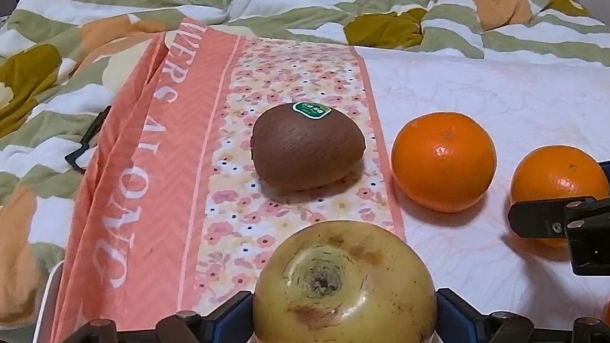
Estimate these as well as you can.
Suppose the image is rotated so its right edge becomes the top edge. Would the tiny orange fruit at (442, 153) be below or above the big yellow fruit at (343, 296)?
Above.
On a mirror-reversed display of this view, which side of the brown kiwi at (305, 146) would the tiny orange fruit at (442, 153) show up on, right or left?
Left.
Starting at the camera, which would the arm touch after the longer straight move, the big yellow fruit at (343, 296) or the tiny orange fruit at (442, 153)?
The tiny orange fruit.
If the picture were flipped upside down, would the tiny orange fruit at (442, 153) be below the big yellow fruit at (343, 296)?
Yes.
